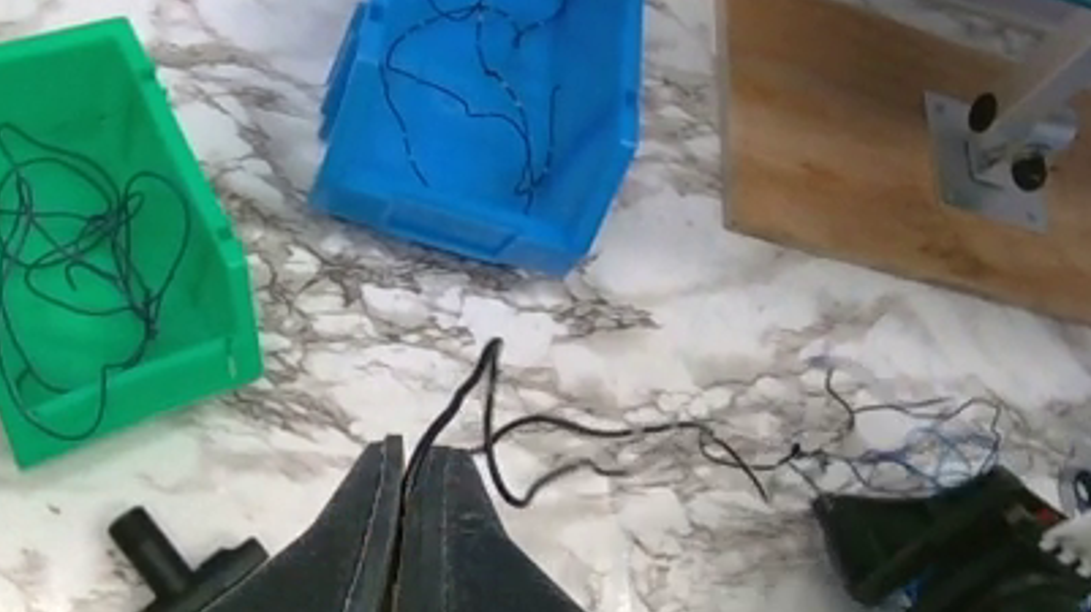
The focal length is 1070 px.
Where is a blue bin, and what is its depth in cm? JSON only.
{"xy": [480, 112], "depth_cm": 65.7}
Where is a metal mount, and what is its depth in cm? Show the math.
Pixel: (999, 140)
Edge pixels: (962, 207), (1055, 28)
Size in the image = sqrt((1055 - 962)**2 + (207 - 28)**2) = 202 px
Actual size ~ 13.8 cm
Distance from the camera = focal length * actual size / size in the image = 1070 * 13.8 / 202 = 73.1 cm
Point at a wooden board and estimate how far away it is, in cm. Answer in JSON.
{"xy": [825, 80], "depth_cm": 76.8}
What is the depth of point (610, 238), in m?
0.67
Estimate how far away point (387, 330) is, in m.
0.59
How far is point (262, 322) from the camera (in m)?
0.56
